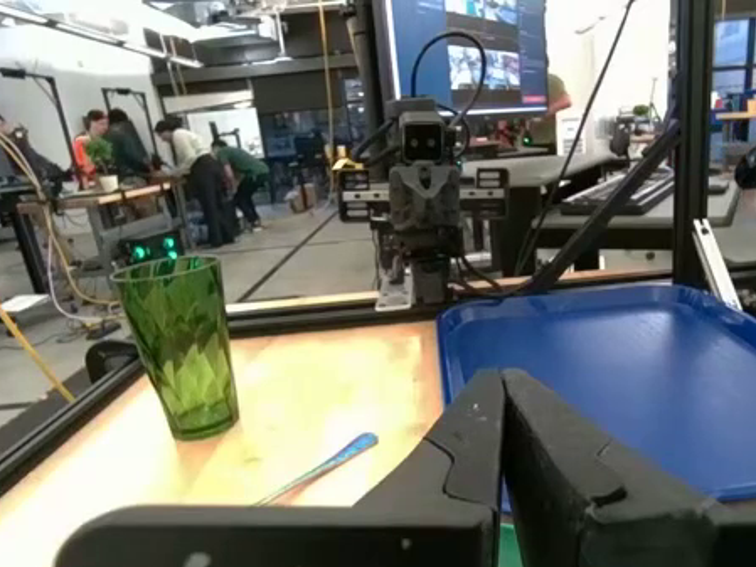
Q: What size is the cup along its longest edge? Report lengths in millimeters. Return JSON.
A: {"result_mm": 169}
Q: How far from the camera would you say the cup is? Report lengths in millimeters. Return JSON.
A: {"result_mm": 463}
